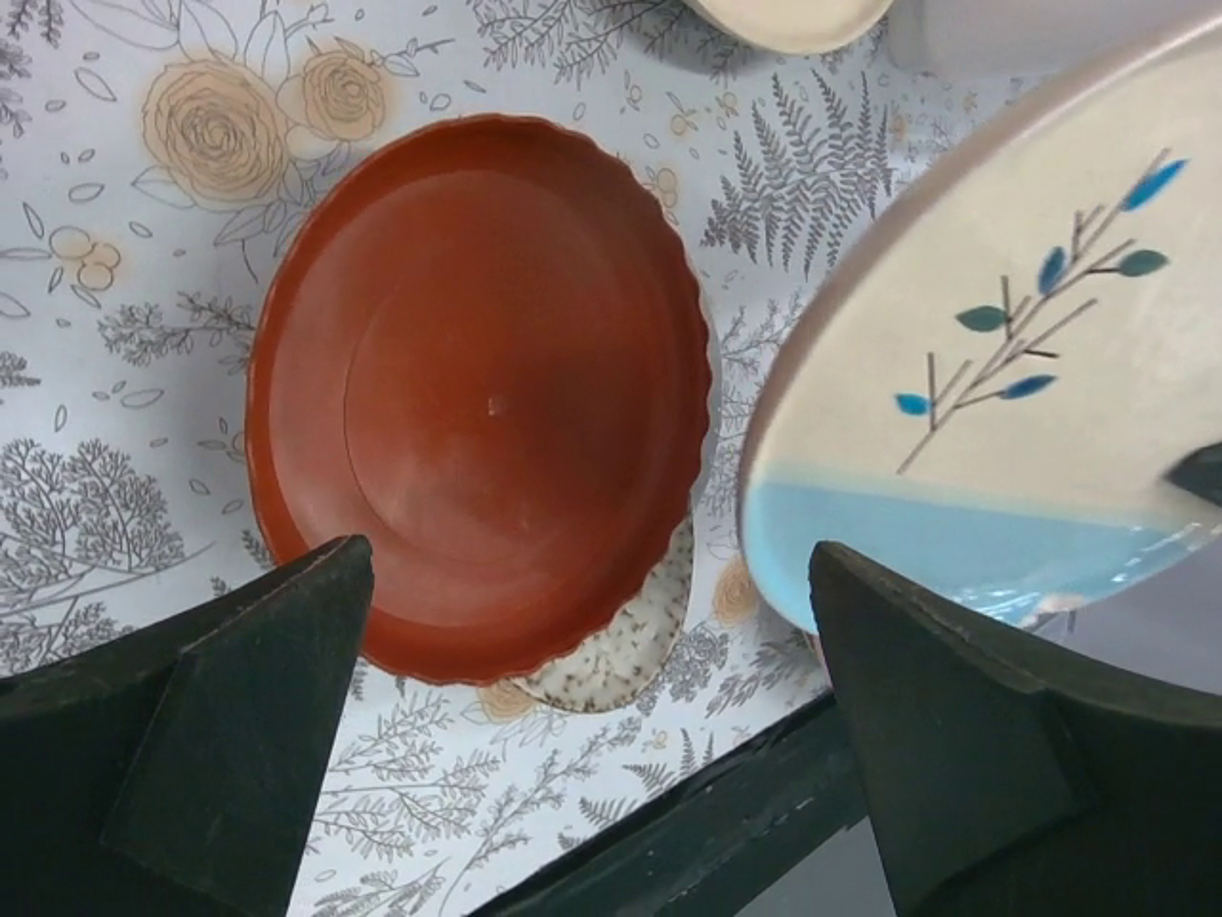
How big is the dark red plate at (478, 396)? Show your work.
Physical size ≈ 16.8 cm
Edges: (465, 680), (491, 117)
Size in the image = sqrt((491 - 465)^2 + (680 - 117)^2) = 564 px
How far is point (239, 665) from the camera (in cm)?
9.5
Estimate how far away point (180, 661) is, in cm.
8.4
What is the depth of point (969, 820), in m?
0.086
